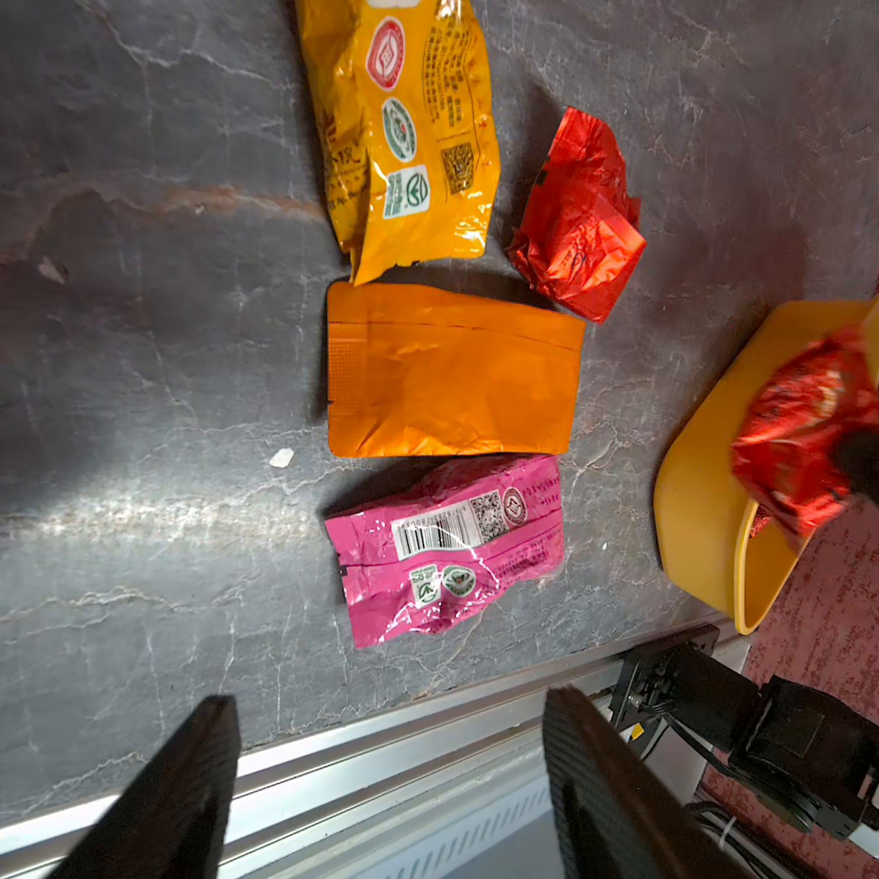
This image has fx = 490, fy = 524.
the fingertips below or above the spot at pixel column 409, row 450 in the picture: Below.
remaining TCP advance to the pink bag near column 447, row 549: 9 cm.
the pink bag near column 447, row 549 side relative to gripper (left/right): Right.
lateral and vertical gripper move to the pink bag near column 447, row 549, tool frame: Right: 2 cm, down: 4 cm.
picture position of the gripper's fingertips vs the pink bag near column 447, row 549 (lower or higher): Lower.
